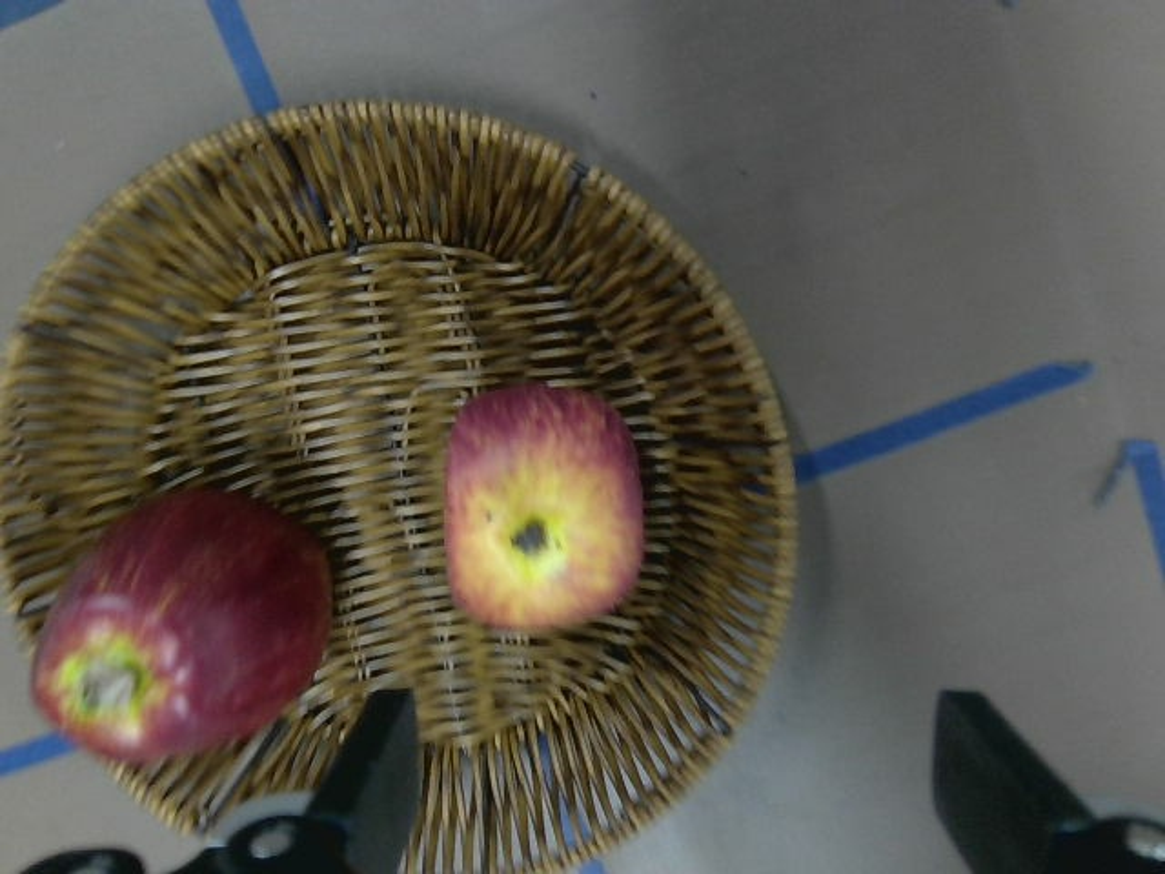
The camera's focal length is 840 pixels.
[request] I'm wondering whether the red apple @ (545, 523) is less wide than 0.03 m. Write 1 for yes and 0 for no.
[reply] 0
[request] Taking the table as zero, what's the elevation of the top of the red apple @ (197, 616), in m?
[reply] 0.082 m
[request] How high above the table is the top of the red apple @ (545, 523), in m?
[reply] 0.070 m
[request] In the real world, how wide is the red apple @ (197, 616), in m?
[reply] 0.070 m
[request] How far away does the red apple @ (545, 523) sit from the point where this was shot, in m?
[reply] 0.224 m
